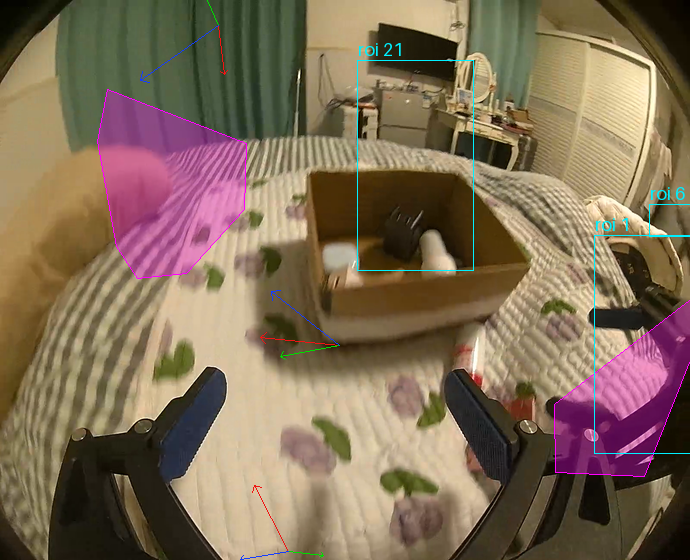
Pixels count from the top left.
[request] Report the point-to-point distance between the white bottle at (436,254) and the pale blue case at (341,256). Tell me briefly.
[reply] Somewhere around 11.0 cm.
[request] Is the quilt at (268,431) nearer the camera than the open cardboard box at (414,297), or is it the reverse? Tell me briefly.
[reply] The nearer one is the quilt.
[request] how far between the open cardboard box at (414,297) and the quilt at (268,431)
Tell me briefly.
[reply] Just about 14.8 cm.
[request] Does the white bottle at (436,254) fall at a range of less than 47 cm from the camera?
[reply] yes
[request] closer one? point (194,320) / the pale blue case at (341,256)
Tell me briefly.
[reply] Point (194,320), I think.
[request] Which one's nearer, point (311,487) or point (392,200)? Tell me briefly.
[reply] Point (311,487) is the nearer one.
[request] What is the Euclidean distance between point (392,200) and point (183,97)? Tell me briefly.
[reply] It's about 179.8 cm.
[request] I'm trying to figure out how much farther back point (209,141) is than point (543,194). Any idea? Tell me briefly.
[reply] I'd say 136.4 cm.
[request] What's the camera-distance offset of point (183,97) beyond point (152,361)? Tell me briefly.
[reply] 102.9 cm.
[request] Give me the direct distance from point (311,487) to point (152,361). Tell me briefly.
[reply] approx 13.4 cm
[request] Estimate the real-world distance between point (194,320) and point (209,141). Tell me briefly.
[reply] Estimated: 211.3 cm.
